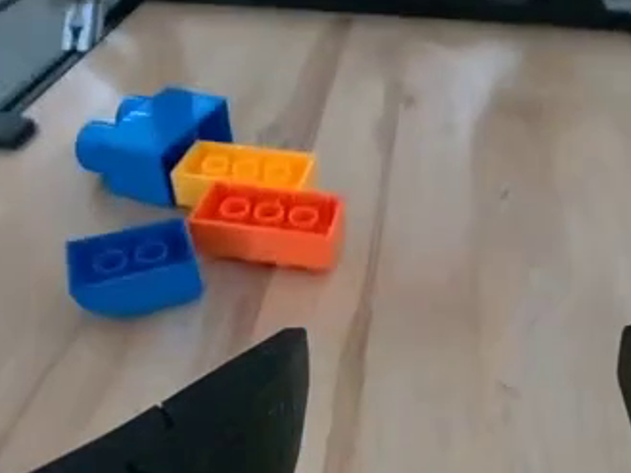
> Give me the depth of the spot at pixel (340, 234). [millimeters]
293
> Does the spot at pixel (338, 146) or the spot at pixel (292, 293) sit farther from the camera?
spot at pixel (338, 146)
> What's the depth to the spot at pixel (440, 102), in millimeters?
411
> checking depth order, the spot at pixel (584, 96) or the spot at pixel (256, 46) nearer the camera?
spot at pixel (584, 96)
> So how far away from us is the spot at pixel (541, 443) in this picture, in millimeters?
212
